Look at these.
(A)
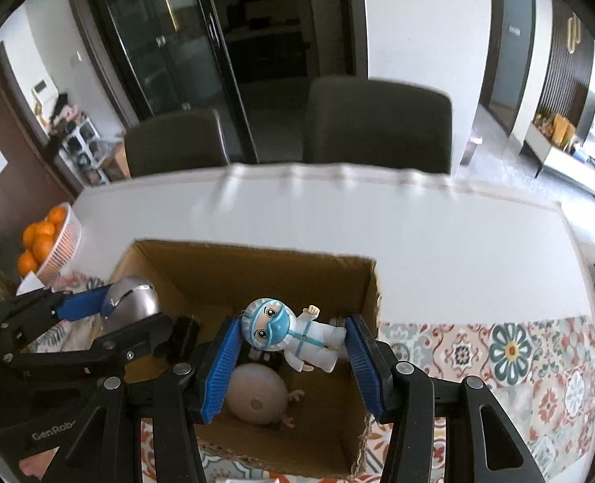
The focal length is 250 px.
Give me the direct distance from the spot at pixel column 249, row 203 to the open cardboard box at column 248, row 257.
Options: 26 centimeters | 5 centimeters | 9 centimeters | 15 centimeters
26 centimeters

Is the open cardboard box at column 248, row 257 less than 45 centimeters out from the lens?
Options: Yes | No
Yes

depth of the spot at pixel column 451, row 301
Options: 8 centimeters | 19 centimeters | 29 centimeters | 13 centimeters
29 centimeters

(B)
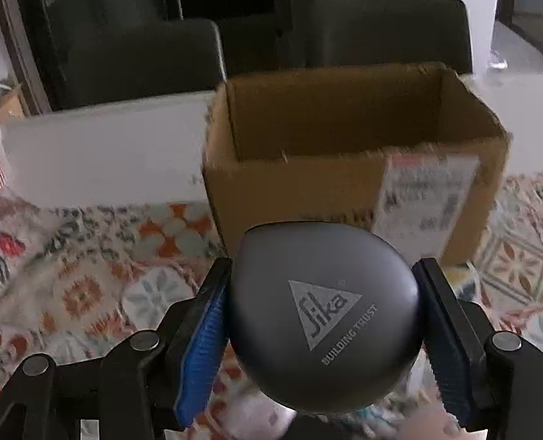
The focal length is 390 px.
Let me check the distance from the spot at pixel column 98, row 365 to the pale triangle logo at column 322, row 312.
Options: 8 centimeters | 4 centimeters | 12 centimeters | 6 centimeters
6 centimeters

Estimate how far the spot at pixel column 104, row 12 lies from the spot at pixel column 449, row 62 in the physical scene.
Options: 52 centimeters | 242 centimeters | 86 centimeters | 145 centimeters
145 centimeters

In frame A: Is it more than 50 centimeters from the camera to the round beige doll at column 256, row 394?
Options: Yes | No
No

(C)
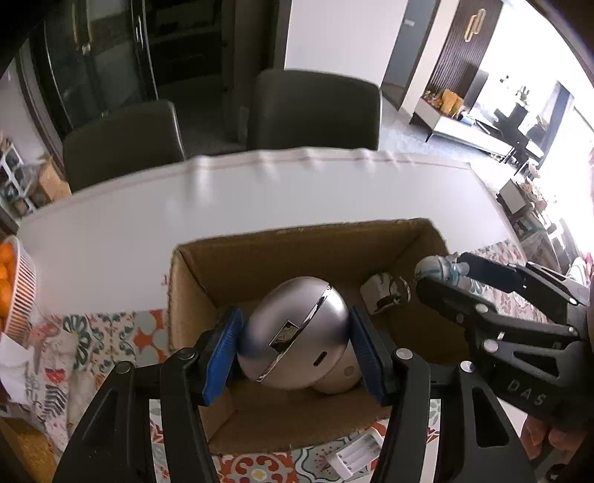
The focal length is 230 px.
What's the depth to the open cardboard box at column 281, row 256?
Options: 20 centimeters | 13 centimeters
20 centimeters

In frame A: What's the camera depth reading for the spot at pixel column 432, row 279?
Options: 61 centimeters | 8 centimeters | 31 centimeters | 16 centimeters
31 centimeters

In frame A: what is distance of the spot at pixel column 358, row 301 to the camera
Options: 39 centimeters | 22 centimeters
22 centimeters

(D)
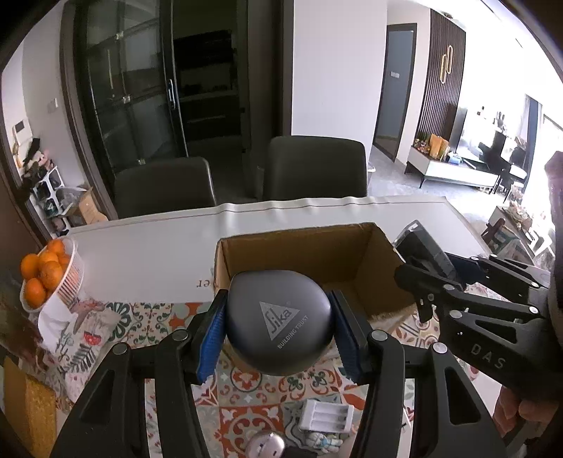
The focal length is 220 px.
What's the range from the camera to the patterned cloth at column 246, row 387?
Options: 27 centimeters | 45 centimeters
27 centimeters

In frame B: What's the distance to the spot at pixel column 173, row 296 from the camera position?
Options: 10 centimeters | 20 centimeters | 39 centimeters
39 centimeters

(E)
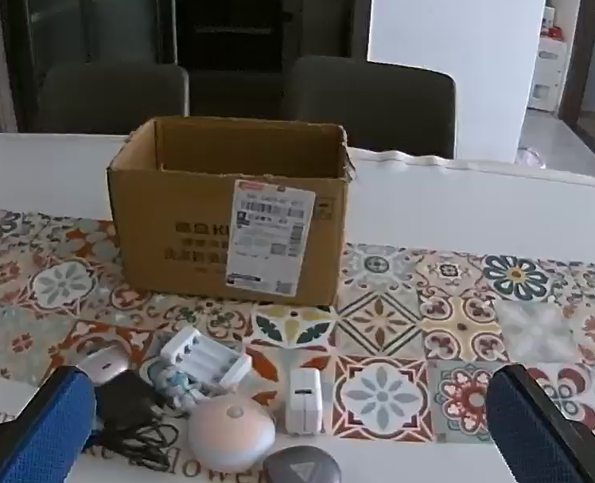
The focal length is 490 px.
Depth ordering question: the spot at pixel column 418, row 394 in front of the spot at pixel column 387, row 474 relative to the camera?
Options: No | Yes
No

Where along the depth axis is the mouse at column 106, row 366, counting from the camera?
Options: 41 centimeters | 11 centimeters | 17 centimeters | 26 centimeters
41 centimeters

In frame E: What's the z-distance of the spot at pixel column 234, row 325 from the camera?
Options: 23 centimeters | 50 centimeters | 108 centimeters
50 centimeters

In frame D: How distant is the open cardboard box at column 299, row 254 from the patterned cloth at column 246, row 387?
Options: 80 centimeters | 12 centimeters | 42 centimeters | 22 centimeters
22 centimeters

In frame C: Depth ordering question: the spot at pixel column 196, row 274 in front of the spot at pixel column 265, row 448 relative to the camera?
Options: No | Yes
No

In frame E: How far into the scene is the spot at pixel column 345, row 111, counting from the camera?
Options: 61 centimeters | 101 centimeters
101 centimeters

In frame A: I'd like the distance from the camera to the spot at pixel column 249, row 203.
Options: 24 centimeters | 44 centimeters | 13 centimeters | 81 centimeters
44 centimeters

